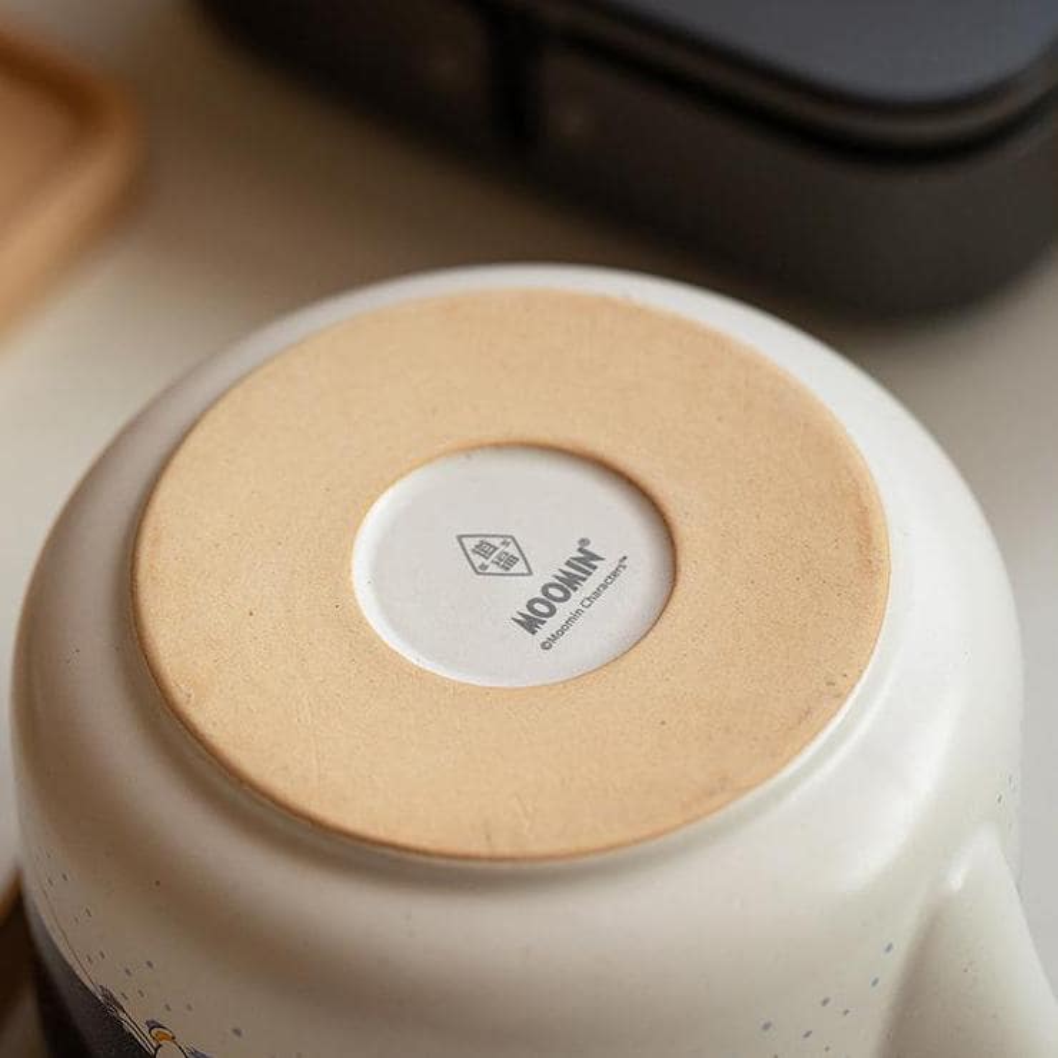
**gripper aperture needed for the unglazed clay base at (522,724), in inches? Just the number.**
3

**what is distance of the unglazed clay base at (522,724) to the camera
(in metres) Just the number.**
0.26

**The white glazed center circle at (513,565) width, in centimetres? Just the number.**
3

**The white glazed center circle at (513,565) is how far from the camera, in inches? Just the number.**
11

